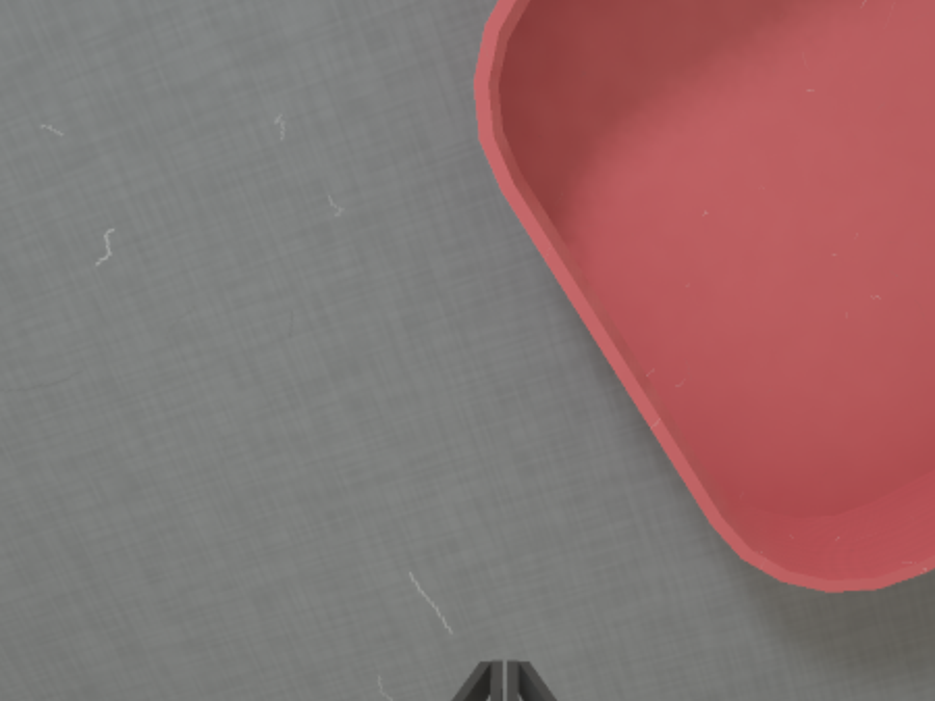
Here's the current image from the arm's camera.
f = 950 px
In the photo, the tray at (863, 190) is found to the right of the gripper.
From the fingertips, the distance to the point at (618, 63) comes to 15 centimetres.
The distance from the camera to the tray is 24 centimetres.
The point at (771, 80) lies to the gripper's right.
